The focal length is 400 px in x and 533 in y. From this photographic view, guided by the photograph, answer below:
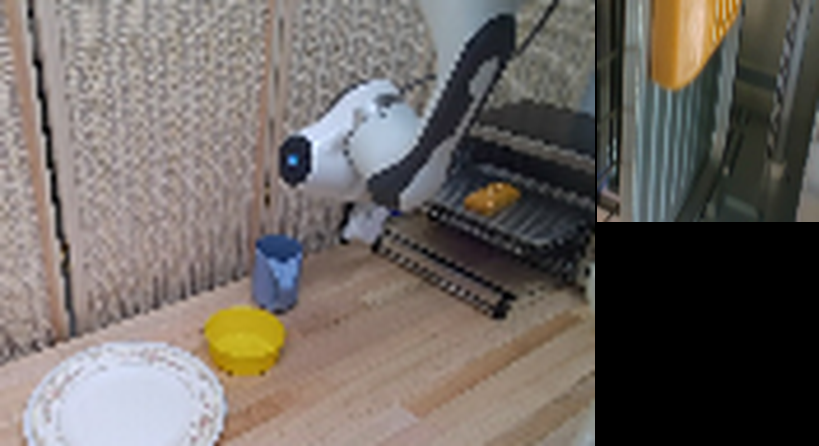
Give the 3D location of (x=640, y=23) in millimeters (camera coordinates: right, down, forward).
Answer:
(-35, -34, 204)

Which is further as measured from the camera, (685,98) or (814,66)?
(814,66)

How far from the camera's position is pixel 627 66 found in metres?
0.208

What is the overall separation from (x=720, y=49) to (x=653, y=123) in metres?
0.142

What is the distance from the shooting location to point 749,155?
1.465 feet

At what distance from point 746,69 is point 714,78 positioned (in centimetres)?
13.8

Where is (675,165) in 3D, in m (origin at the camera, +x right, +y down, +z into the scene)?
(-0.025, 0.032, 0.311)

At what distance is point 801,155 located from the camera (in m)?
0.429

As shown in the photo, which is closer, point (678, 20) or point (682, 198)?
point (678, 20)

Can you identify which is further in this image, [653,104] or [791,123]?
[791,123]

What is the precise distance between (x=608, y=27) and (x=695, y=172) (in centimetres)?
13.0

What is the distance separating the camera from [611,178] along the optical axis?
0.389 metres

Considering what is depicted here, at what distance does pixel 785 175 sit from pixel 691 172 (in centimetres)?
11.2

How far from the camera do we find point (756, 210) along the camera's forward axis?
0.384 meters

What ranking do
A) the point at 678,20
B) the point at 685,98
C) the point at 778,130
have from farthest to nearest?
the point at 778,130
the point at 685,98
the point at 678,20

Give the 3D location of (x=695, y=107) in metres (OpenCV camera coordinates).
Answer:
(-0.011, -0.002, 0.334)

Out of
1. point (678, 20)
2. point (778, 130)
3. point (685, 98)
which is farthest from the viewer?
point (778, 130)

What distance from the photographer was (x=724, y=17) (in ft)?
0.827

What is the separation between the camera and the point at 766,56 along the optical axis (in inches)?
19.54

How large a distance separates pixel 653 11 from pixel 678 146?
0.110 m

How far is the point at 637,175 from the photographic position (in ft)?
0.784

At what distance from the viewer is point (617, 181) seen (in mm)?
386

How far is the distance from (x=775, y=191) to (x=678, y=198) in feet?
0.385
